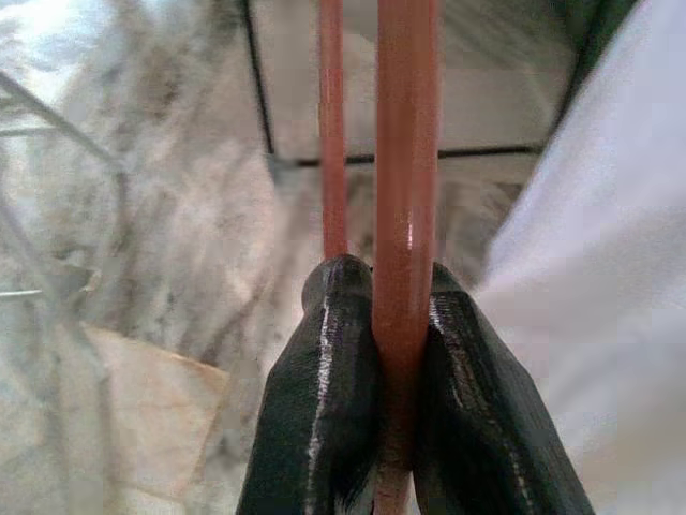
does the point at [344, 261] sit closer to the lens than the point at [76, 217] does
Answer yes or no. yes
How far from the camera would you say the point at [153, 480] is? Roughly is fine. roughly 68 centimetres
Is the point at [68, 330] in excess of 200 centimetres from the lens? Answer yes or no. no
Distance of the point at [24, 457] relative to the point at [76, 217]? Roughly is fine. roughly 43 centimetres
